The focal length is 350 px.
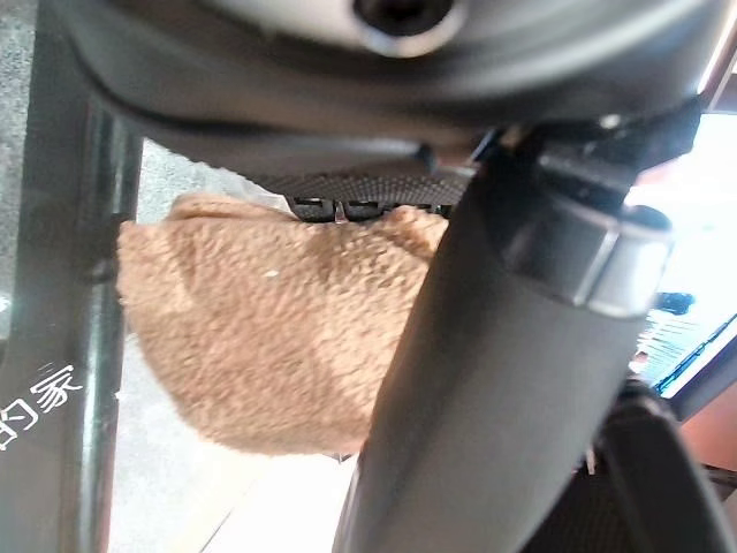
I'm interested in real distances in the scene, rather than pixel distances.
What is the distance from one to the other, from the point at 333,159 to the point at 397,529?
78 mm

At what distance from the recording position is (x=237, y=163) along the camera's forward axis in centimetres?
6.7

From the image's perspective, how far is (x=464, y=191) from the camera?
69mm

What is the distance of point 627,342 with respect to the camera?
60 millimetres

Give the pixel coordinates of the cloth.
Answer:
(259,328)

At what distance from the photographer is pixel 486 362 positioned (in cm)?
6.5

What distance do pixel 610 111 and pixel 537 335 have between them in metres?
0.036

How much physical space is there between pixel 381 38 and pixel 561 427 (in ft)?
0.227

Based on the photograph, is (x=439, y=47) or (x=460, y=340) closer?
(x=439, y=47)

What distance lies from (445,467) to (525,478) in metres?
0.015

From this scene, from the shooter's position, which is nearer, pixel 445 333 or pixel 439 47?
pixel 439 47

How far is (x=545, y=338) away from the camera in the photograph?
61 mm

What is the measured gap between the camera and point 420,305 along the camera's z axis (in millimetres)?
76

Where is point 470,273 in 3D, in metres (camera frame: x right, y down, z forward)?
(0.016, -0.003, 0.065)

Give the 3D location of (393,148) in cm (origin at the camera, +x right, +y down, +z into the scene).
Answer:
(0.2, -2.5, 6.1)

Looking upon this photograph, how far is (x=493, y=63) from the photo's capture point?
46 mm

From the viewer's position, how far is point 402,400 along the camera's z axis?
2.99 inches
